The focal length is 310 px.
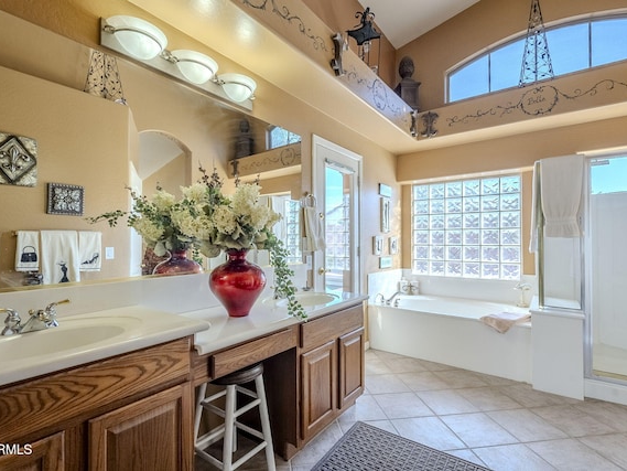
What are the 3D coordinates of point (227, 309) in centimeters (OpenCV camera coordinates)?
(-45, 38, 159)

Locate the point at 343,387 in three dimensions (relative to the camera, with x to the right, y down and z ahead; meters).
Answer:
(0.19, 1.00, 2.05)

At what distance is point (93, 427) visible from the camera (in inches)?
33.8

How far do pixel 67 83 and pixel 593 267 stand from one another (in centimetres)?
399

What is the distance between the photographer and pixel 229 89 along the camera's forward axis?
6.49 ft

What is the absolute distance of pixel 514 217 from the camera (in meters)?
3.81

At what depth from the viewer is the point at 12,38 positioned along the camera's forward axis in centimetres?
116

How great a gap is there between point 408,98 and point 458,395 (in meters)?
3.26

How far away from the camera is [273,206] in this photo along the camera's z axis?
234cm

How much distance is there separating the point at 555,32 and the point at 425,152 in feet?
5.55

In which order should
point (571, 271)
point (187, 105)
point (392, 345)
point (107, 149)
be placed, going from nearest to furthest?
point (107, 149), point (187, 105), point (571, 271), point (392, 345)

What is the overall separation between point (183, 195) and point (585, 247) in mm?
3298

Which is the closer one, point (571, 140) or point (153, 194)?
point (153, 194)

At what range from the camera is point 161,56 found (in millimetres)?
1627

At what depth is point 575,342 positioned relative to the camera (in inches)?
104

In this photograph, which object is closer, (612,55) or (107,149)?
(107,149)

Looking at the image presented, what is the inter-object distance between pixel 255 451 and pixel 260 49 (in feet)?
7.35

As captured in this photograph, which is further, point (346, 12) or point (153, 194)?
point (346, 12)

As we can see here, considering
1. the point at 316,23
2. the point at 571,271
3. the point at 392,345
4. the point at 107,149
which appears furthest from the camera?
the point at 392,345

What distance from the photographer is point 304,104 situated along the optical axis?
8.63ft

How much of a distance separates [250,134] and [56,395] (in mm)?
1742

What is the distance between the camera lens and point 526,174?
12.0ft

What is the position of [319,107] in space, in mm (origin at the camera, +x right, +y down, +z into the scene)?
(44, -1118, 2719)
